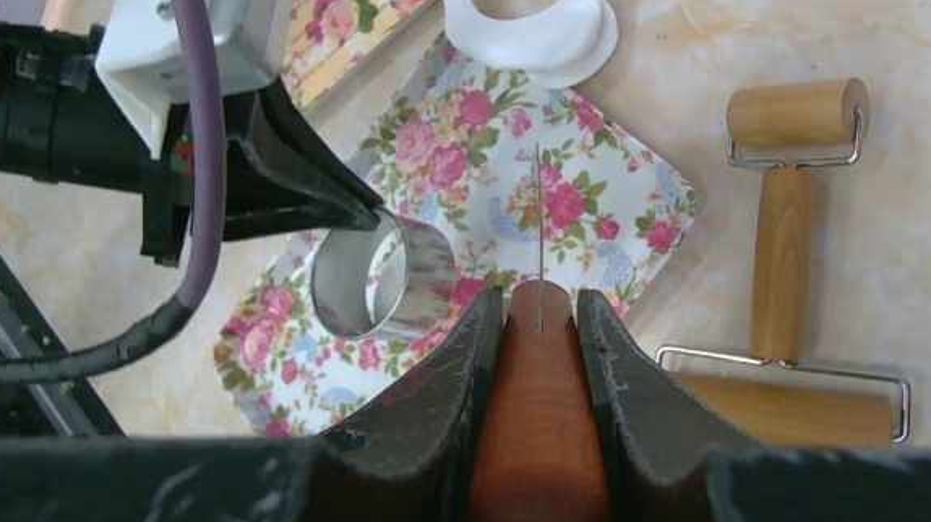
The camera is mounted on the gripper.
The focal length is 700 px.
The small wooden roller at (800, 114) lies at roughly 32.3 centimetres from the camera.
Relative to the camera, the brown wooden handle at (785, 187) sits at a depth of 33.0 centimetres.
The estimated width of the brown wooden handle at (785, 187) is 2.5 centimetres.
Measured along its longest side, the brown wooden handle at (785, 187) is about 8.8 centimetres.
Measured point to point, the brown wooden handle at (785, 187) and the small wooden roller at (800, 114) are 3.4 centimetres apart.
